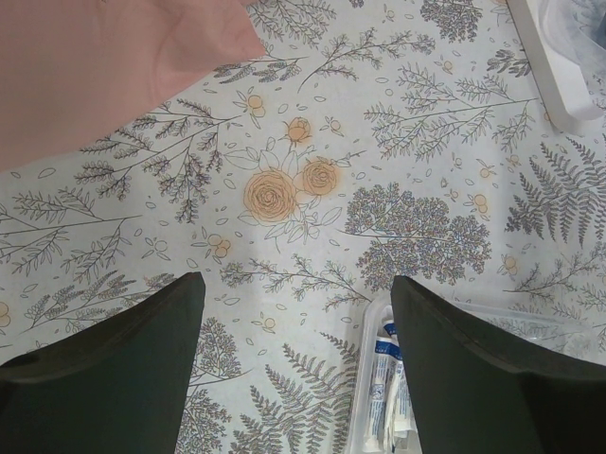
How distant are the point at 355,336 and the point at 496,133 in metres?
0.213

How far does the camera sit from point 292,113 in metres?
0.311

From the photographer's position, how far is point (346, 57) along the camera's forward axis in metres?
0.324

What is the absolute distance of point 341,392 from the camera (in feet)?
0.999

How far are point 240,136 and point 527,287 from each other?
273 mm

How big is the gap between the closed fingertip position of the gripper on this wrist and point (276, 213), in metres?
0.158

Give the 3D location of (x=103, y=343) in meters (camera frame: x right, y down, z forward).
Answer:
(-0.041, 0.024, 0.084)

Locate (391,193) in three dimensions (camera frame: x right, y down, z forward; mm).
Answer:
(71, -27, 325)

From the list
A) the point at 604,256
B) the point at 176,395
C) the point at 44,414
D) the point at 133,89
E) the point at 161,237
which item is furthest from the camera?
the point at 604,256

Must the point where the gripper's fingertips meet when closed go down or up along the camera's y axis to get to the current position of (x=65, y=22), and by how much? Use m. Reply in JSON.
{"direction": "up", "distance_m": 0.106}

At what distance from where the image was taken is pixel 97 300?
27.1cm

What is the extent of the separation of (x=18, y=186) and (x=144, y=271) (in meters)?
0.097

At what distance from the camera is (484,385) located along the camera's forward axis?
0.074 m

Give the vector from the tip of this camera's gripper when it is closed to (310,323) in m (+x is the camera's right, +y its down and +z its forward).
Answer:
(0.007, 0.051, 0.154)

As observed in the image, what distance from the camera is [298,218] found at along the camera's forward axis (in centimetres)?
30.6

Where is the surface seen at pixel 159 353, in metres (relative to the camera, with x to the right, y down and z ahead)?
(-0.036, 0.032, 0.103)

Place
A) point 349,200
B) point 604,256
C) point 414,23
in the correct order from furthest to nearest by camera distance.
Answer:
point 604,256
point 414,23
point 349,200

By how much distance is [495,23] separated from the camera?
0.359 metres

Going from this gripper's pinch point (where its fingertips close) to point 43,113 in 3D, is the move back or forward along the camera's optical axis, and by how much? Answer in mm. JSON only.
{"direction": "forward", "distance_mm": 44}

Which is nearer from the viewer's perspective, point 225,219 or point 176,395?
point 176,395

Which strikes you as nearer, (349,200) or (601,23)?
(349,200)

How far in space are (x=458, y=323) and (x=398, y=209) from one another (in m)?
0.235

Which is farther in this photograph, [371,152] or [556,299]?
[556,299]

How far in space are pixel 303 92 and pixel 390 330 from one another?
195 mm

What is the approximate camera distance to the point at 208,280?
0.946 feet

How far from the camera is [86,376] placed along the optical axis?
0.226 feet

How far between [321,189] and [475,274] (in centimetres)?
14.9
